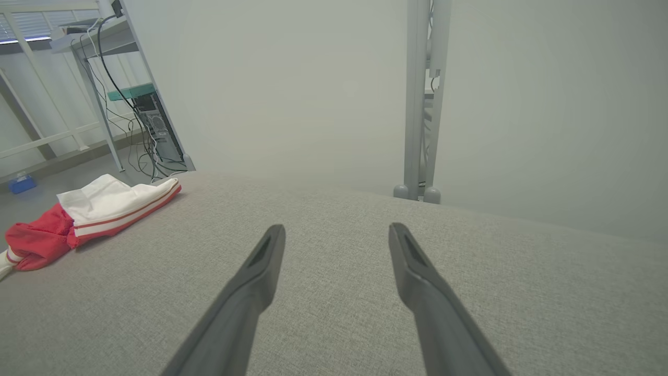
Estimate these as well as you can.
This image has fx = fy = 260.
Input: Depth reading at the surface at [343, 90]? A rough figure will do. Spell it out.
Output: sixty-one centimetres
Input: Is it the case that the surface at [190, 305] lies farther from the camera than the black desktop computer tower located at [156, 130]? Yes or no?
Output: no
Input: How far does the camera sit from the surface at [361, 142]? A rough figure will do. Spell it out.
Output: sixty-six centimetres
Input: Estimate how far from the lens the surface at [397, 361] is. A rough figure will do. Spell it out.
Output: eighteen centimetres
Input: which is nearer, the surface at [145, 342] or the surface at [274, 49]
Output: the surface at [145, 342]
